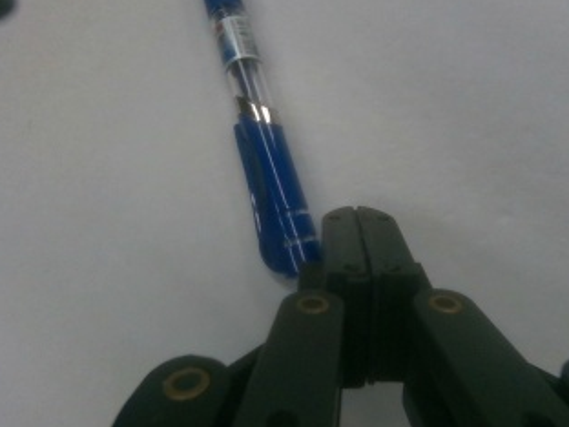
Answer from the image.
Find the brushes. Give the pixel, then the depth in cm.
not in frame
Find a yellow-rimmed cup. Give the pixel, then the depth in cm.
not in the image
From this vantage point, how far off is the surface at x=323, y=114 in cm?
12
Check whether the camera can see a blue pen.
yep
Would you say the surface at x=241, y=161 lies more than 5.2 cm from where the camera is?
yep
